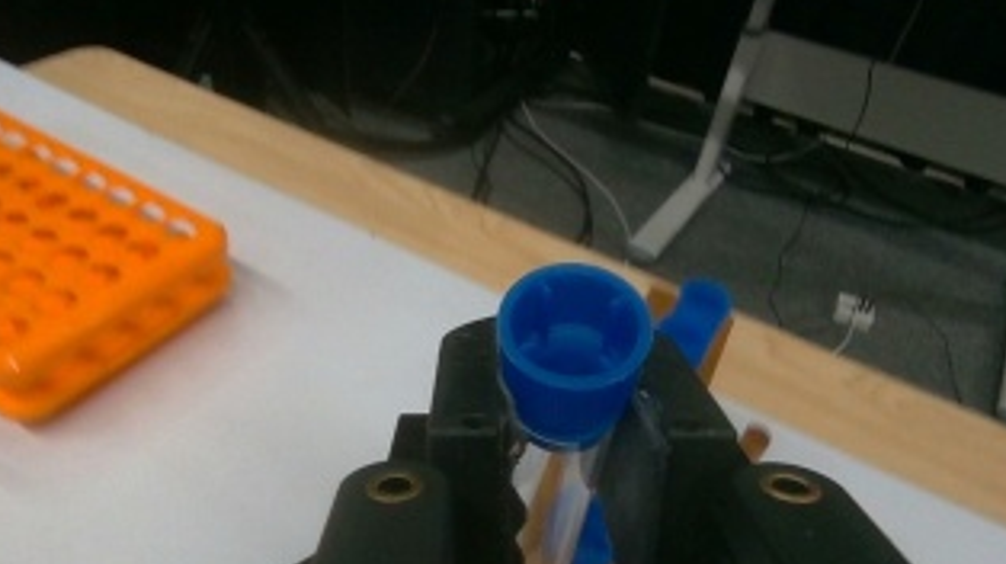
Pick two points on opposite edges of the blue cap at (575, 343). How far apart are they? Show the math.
Physical size: about 2.3 cm
Opposite edges: (575, 264), (575, 447)
Size in pixels = 447 - 264 = 183 px
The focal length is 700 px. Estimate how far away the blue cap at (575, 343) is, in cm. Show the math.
Distance from the camera = focal length * physical size / size in pixels = 700 * 2.3 / 183 = 8.8 cm
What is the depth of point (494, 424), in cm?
7.7
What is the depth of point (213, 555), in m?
0.273
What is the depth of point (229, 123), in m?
0.553
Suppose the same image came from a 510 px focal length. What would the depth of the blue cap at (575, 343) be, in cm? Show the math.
Distance from the camera = focal length * physical size / size in pixels = 510 * 2.3 / 183 = 6.4 cm
